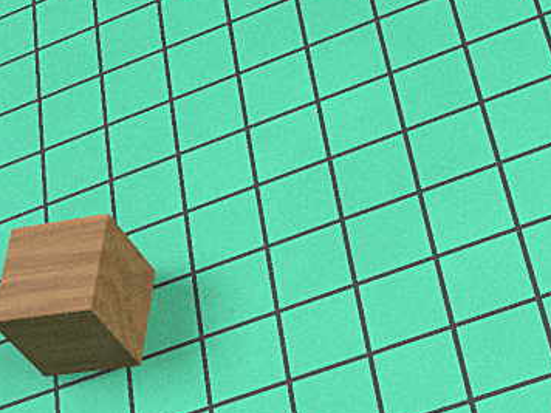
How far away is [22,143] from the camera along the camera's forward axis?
61.7 centimetres

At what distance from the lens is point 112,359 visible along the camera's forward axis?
1.758 ft

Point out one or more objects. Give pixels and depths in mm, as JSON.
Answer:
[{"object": "block", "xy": [75, 296], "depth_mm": 517}]

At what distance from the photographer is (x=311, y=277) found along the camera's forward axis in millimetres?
531

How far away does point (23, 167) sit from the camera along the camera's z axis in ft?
1.998
